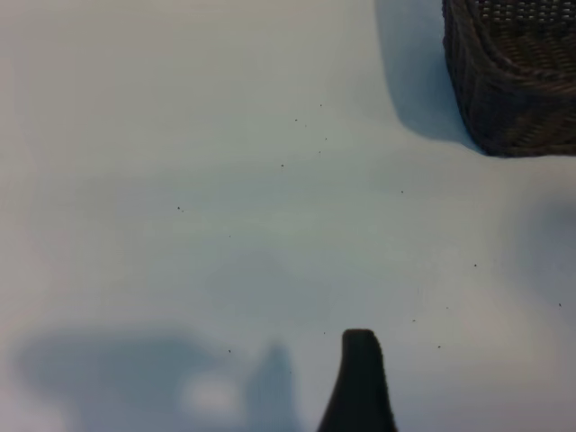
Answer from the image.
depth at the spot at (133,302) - 31.6 centimeters
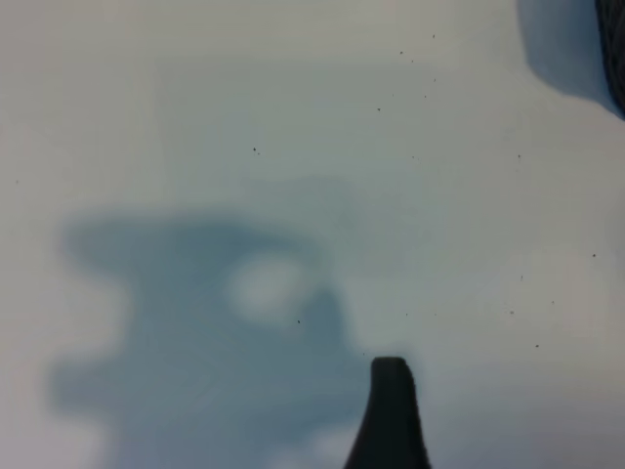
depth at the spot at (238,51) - 36.4 centimeters
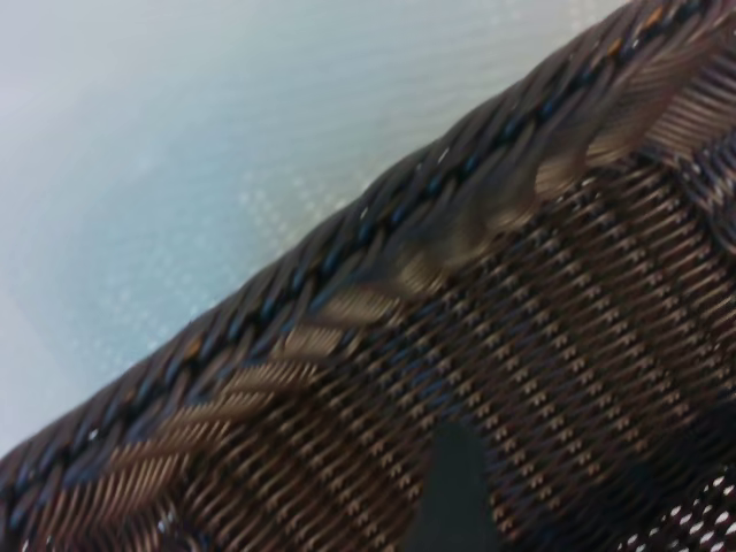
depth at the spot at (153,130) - 25.0 centimeters
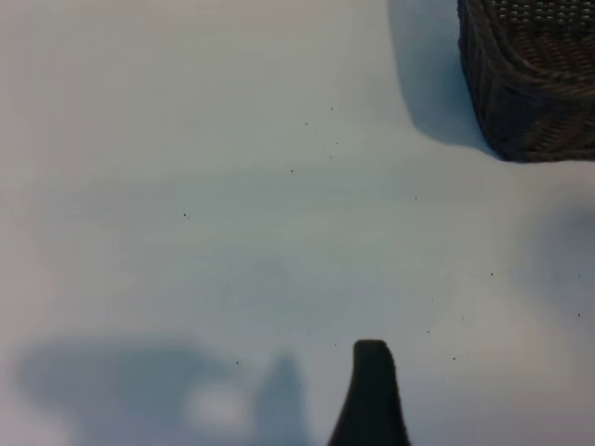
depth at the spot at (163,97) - 40.9 centimeters
